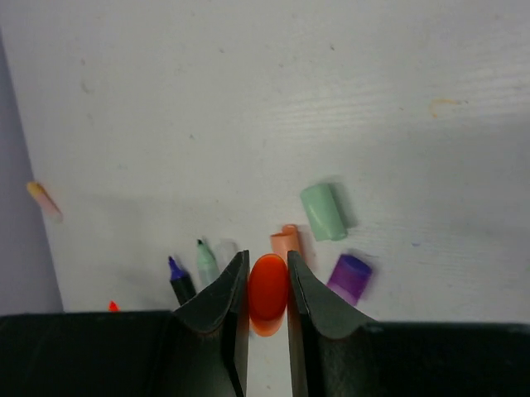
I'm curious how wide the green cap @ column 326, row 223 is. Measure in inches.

about 0.8 in

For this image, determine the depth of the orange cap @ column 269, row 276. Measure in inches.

about 4.9 in

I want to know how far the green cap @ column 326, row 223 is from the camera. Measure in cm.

about 23.2 cm

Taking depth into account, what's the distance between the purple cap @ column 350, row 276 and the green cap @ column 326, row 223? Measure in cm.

about 4.2 cm

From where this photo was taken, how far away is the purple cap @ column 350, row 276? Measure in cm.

about 23.2 cm

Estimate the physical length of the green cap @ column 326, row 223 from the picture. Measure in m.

about 0.041 m

